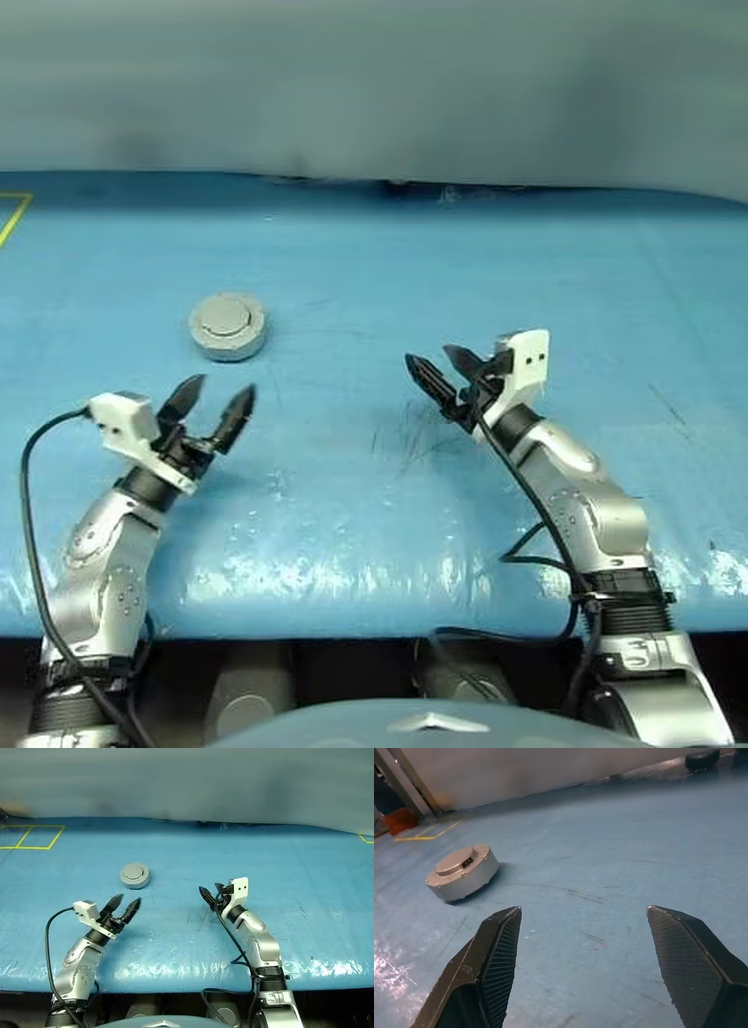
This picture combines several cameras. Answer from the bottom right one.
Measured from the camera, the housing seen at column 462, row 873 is 279 mm away.
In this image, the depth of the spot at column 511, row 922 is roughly 87 mm.
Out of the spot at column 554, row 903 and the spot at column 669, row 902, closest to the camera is the spot at column 669, row 902.
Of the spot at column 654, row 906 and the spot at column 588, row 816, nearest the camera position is the spot at column 654, row 906.
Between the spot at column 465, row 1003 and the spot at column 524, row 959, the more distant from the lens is the spot at column 524, row 959.
